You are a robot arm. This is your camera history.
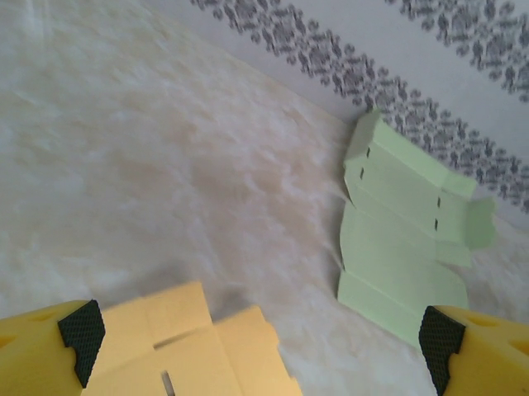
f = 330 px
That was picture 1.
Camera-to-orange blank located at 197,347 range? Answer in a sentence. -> The range from the camera to the orange blank located at 197,347 is 24.5 centimetres.
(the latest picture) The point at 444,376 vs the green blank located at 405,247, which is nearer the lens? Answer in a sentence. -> Looking at the point at 444,376 and the green blank located at 405,247, what sits nearer the lens is the point at 444,376.
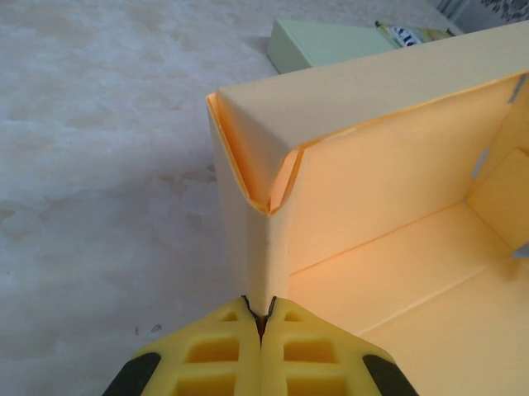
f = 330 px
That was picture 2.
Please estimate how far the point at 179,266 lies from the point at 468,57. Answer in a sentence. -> The actual distance between the point at 179,266 and the point at 468,57 is close to 16.9 centimetres.
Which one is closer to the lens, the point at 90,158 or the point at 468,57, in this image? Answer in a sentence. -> Between the point at 90,158 and the point at 468,57, the one more in the foreground is the point at 468,57.
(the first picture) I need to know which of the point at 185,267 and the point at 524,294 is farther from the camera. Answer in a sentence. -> Of the point at 185,267 and the point at 524,294, the one farther from the camera is the point at 524,294.
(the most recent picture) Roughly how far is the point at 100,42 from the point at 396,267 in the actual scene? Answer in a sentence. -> The distance from the point at 100,42 to the point at 396,267 is 31.0 centimetres.
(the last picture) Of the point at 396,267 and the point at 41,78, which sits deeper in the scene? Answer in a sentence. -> Comparing the point at 396,267 with the point at 41,78, the object at greater depth is the point at 41,78.
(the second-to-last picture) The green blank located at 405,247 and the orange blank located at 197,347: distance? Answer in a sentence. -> As the crow flies, the green blank located at 405,247 to the orange blank located at 197,347 is 31.5 centimetres.
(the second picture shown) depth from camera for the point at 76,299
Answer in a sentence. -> Seen from the camera, the point at 76,299 lies at a depth of 16.7 centimetres.
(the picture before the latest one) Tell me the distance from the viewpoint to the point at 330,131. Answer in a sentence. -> The image puts the point at 330,131 at a depth of 49.9 centimetres.
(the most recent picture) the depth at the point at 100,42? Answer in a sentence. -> Seen from the camera, the point at 100,42 lies at a depth of 29.6 centimetres.
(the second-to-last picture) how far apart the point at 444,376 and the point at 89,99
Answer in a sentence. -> A string stretched from the point at 444,376 to the point at 89,99 would measure 36.4 centimetres.
